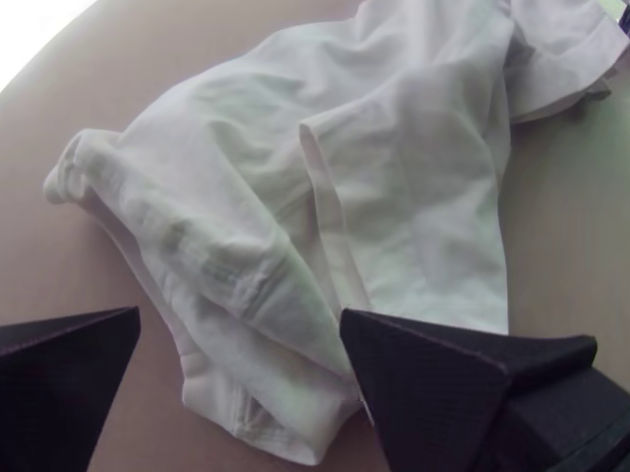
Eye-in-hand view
Which sits further from the lens, the spot at (431, 19) or the spot at (492, 283)? spot at (431, 19)
Which sits further from the lens, the spot at (335, 451) or the spot at (5, 337)? spot at (335, 451)
If I'm looking through this camera, how far away is the spot at (272, 110), in inches? Just the number. 6.3
Range to the spot at (157, 337), in inches? Just the number. 6.5
How far is the spot at (333, 234) from me, looking through this camera, in inches? Just the number. 5.8
How far from the spot at (333, 234) is the spot at (431, 19), in inches? Just the number. 5.9
